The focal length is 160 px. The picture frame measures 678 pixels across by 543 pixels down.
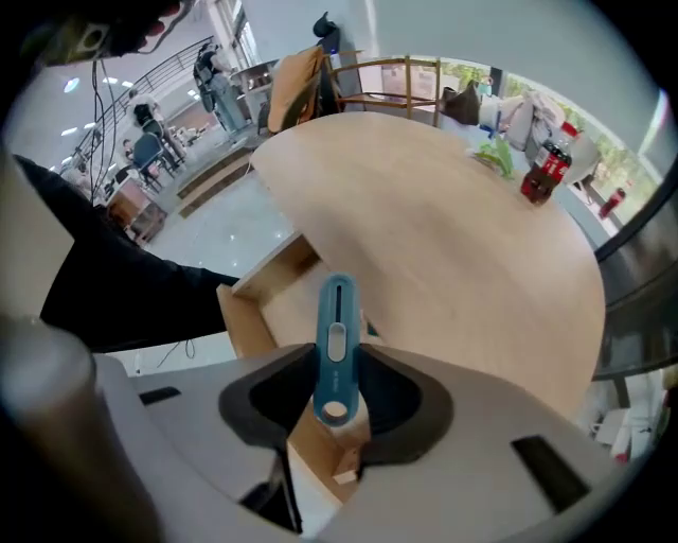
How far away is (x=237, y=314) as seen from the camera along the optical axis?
0.245 metres

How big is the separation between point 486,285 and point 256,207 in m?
1.445

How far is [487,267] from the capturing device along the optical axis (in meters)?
0.150

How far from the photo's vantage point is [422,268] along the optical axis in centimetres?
16.6

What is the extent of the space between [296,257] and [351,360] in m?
0.242

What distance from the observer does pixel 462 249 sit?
16.6 centimetres

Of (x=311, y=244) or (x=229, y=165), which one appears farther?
(x=229, y=165)

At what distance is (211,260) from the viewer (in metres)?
1.055

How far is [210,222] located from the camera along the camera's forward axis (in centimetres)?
125.6

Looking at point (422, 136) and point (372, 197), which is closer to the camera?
point (372, 197)

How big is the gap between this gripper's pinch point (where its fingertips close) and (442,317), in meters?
0.112

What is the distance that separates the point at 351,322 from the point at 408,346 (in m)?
0.074

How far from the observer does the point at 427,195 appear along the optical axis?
0.703 ft

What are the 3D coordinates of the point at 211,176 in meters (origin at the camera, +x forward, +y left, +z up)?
(1.335, 1.431, 1.004)

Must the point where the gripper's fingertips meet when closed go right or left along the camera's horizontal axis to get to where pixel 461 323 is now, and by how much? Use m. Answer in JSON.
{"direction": "right", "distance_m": 0.127}

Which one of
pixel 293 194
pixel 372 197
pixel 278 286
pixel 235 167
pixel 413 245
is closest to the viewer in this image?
pixel 413 245

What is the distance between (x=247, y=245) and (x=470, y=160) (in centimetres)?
123.4

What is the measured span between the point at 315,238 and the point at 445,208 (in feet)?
0.626

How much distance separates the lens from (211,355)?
2.893 feet

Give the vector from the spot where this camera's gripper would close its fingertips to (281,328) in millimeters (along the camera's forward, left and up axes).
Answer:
(172, 105, -61)

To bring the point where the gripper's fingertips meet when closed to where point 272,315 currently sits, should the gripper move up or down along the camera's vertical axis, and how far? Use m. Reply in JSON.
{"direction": "down", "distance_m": 0.041}

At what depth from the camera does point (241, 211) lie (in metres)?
1.208

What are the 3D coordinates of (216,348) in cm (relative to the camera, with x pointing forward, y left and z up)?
(89.8, 88.6, -57.8)

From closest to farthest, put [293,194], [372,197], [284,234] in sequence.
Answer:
[372,197] < [293,194] < [284,234]

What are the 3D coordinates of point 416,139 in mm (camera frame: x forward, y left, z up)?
(310, -187, 316)

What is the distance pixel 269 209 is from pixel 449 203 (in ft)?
4.036

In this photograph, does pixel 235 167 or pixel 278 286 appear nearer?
pixel 278 286
